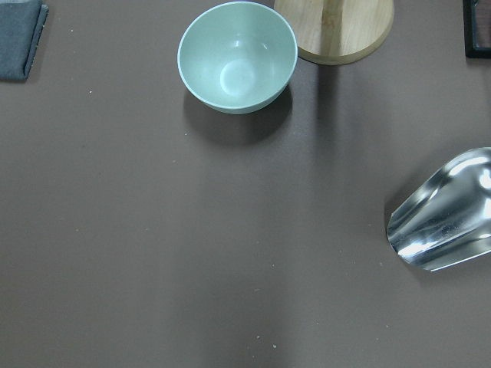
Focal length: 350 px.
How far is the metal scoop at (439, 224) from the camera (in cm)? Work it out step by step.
Real span: about 10.2 cm
Edge pixels: (439, 169), (439, 269)
Apparent span = 269 - 169 = 100 px
Distance from the camera = focal length * real span / apparent span = 350 * 10.2 / 100 = 35.7 cm
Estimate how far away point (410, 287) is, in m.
0.37
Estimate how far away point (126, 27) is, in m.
0.48
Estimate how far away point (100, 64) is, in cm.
47.2
